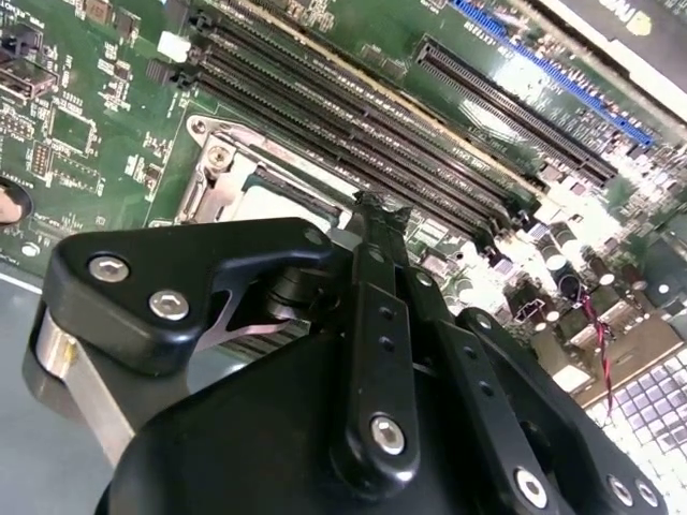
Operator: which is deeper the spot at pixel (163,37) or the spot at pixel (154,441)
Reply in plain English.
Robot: I'd go with the spot at pixel (163,37).
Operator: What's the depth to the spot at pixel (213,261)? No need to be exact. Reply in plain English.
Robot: Looks like 0.09 m.
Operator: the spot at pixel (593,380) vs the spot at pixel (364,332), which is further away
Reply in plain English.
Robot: Probably the spot at pixel (593,380).
